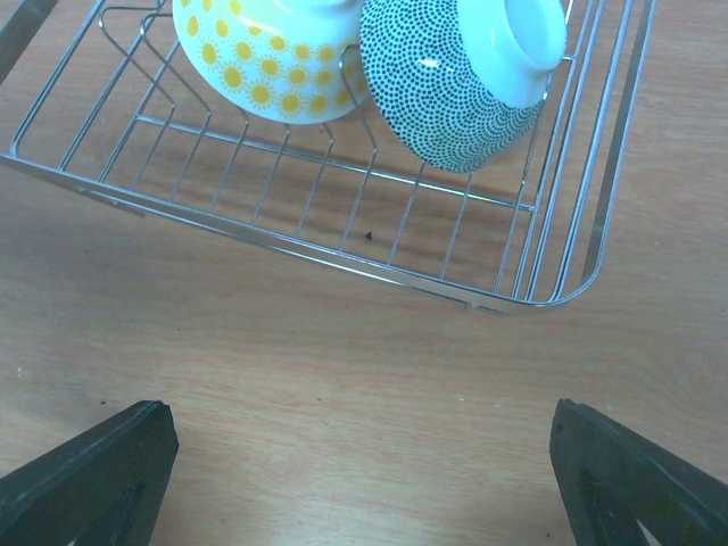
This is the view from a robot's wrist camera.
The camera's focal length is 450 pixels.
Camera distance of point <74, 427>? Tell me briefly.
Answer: Approximately 27.6 cm.
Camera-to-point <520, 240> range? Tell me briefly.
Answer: Close to 27.4 cm.
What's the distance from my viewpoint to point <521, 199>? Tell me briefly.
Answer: 28.1 cm.
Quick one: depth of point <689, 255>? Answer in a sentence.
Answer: The depth is 25.6 cm.
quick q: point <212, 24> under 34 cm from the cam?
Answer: Yes
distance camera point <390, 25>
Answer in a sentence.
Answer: It's 20.3 cm away.
